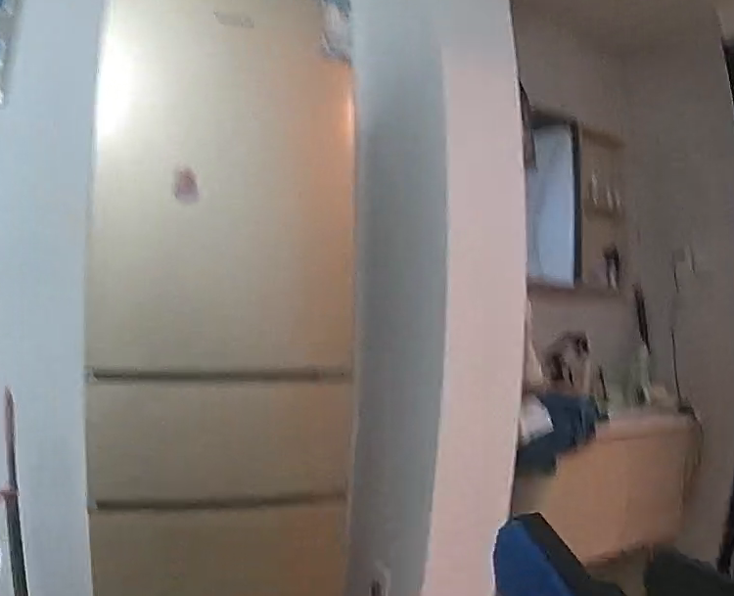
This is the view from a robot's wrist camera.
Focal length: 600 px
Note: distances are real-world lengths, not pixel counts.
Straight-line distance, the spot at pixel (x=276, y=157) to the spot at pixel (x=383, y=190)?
582 mm
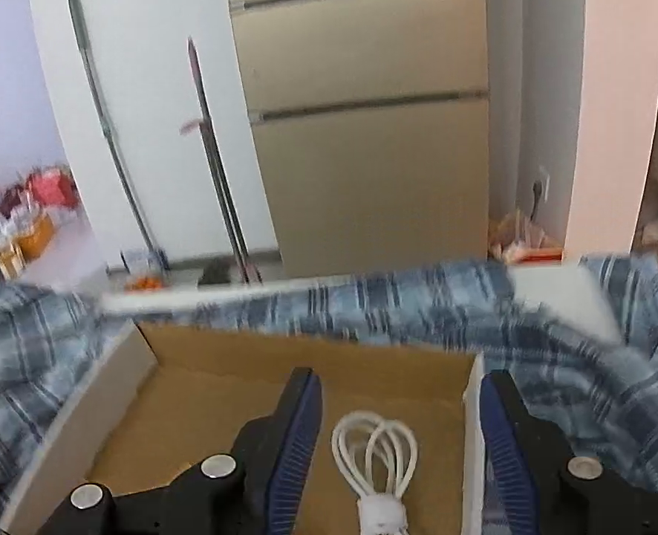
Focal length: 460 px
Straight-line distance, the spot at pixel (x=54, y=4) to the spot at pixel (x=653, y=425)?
1840 mm
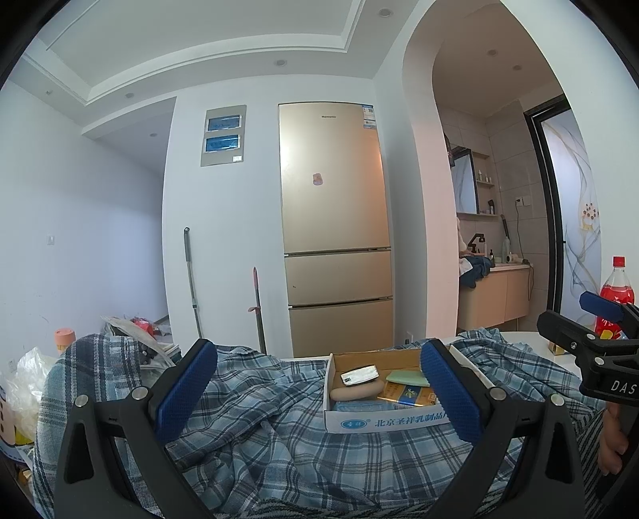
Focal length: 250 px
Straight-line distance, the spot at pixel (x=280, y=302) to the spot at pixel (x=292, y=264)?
579 mm
